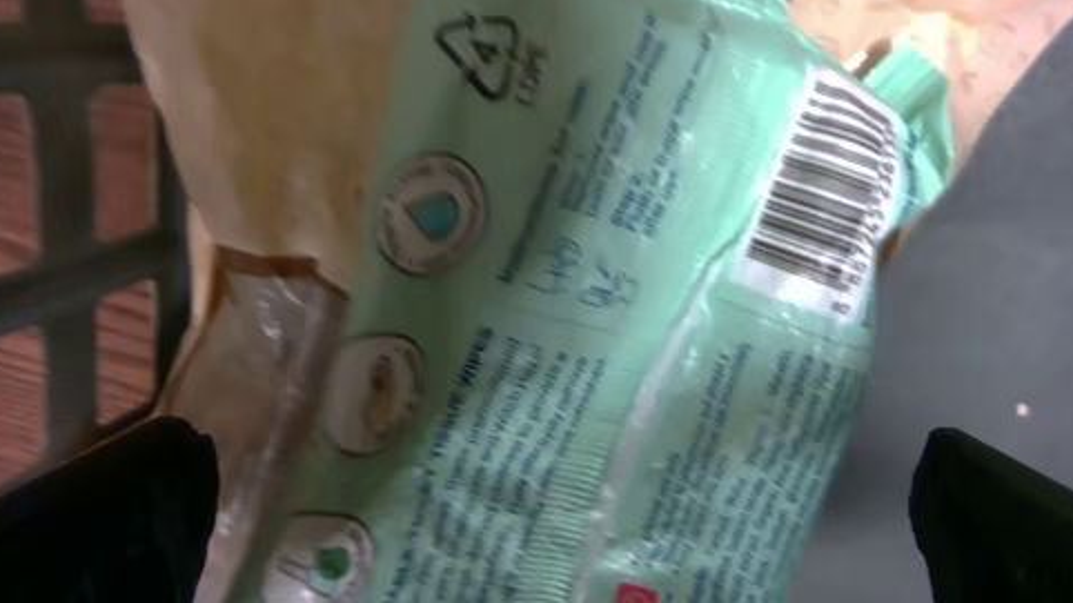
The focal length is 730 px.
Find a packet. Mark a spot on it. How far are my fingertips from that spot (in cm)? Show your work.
Where the fingertips would meet: at (549, 460), depth ≈ 9.5 cm
Packet: at (651, 181), depth ≈ 8.4 cm
Forward = object depth − fingertip depth = 8.4 − 9.5 = -1.1 cm
Right of the fingertips ≈ 1.2 cm
Down from the fingertips ≈ -3.6 cm
Distance = √(forward² + right² + down²) = √((-1.1)² + 1.2² + (-3.6)²) = 4.0 cm
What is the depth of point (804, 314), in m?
0.090
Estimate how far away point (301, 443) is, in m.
0.091
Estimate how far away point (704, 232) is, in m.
0.086
